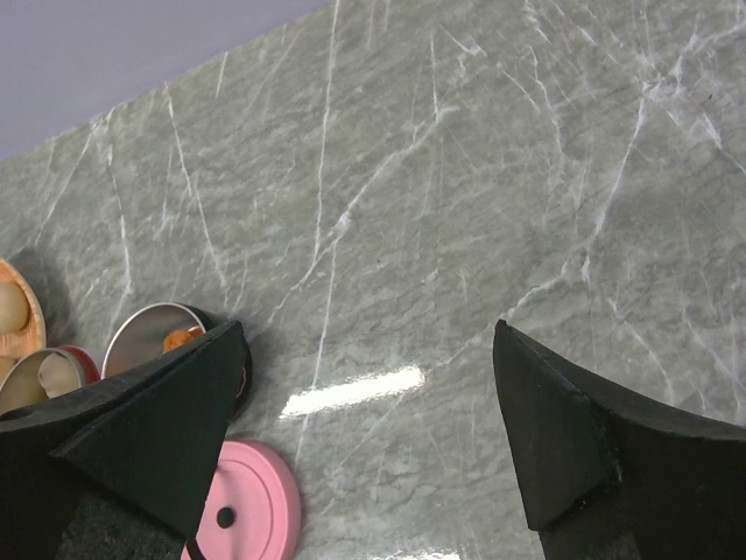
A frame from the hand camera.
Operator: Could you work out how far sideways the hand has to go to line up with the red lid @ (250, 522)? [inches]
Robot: left 4.1 in
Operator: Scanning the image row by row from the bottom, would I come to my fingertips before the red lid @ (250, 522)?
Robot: no
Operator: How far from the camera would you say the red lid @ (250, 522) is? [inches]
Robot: 14.7 in
